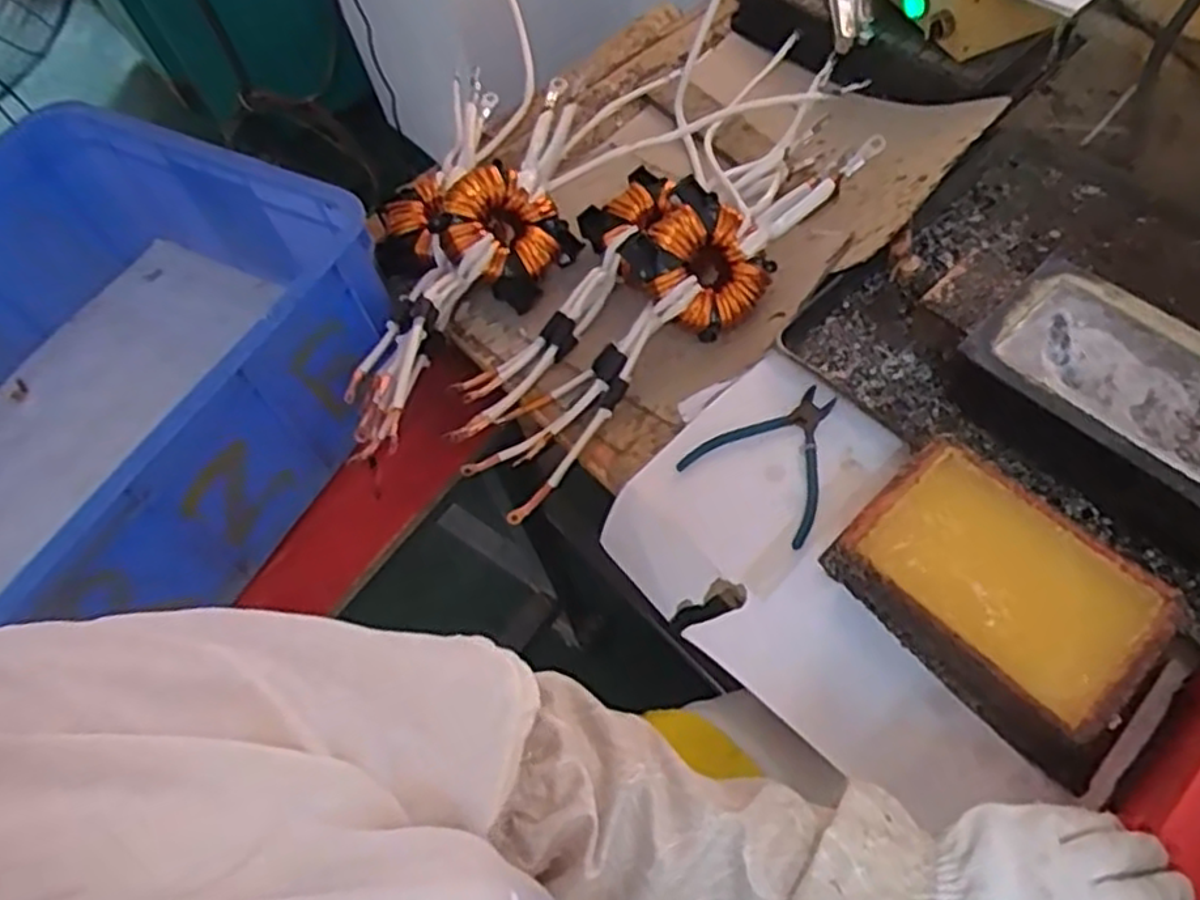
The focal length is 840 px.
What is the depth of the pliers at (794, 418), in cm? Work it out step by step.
Edge pixels: (678, 460), (804, 546)
Real size parallel to the image plane ~ 13.0 cm
Size in the image = sqrt((804 - 678)**2 + (546 - 460)**2) = 153 px
Distance = focal length * real size / size in the image = 840 * 13.0 / 153 = 71.4 cm
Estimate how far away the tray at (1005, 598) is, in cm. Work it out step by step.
Edge pixels: (872, 499), (1140, 706)
Real size parallel to the image plane ~ 24.3 cm
Size in the image = sqrt((1140 - 872)**2 + (706 - 499)**2) = 339 px
Distance = focal length * real size / size in the image = 840 * 24.3 / 339 = 60.2 cm
